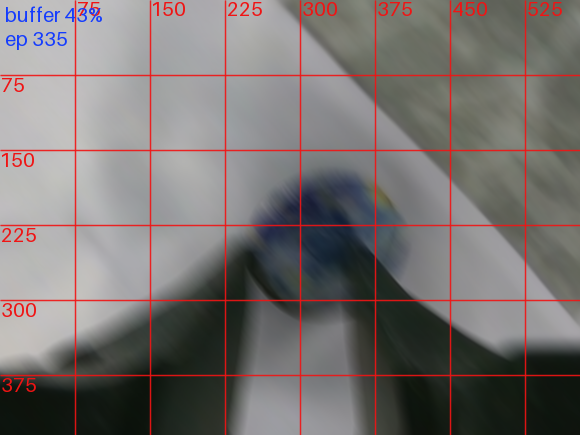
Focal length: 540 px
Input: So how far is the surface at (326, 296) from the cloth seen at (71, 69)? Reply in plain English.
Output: In the real scene, the surface at (326, 296) and the cloth seen at (71, 69) are separated by 8.9 cm, point to point.
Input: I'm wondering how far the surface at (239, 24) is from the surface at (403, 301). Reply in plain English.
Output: The surface at (403, 301) and the surface at (239, 24) sit about 7.9 cm from each other.
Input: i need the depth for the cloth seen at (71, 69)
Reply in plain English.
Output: The depth of the cloth seen at (71, 69) is 13.2 cm.
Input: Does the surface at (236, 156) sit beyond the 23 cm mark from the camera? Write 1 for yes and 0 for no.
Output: 0
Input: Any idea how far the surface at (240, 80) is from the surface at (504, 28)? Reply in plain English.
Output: Measured point to point, the surface at (240, 80) and the surface at (504, 28) are 7.3 cm apart.
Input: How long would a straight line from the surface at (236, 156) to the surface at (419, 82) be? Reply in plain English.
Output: Taking depth into account, the surface at (236, 156) and the surface at (419, 82) are 5.3 cm apart.
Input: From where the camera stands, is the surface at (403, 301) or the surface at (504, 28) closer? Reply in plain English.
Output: Looking at the surface at (403, 301) and the surface at (504, 28), the camera sits closer to the surface at (403, 301).
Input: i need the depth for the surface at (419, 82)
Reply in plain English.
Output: Seen from the camera, the surface at (419, 82) lies at a depth of 14.5 cm.
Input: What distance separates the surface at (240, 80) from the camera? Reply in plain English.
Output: The range from the camera to the surface at (240, 80) is 13.8 cm.
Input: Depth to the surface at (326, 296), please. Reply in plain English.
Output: From the lens, the surface at (326, 296) is about 15.5 cm away.
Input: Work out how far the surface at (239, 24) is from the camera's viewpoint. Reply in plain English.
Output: The range from the camera to the surface at (239, 24) is 13.3 cm.
